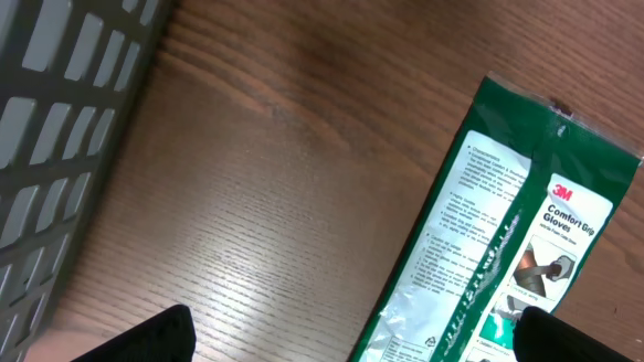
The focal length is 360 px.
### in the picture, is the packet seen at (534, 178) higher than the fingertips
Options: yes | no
yes

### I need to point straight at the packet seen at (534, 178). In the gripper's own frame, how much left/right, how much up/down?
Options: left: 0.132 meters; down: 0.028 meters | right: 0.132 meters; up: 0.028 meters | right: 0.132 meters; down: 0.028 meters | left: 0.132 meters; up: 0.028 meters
right: 0.132 meters; down: 0.028 meters

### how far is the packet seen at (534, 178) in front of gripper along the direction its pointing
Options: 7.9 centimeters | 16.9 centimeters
16.9 centimeters

